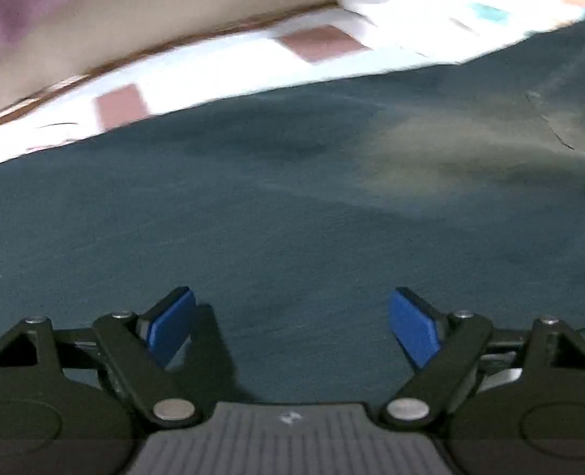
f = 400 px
the surface at (120,350) distance to camera (millimeters): 81
line length the surface at (20,9) to the surface at (314,409) (millimeters): 360
distance camera to the surface at (20,9) (millimeters): 236
farther object (the surface at (127,50) | the surface at (330,414)): surface at (127,50)
viewer distance to the surface at (107,30) (millimeters): 301
the surface at (314,409) depth estimate (millimeters): 64
the surface at (4,6) observed depth (millimeters): 226
the surface at (127,50) to the surface at (4,6) straight line (millimeters): 134
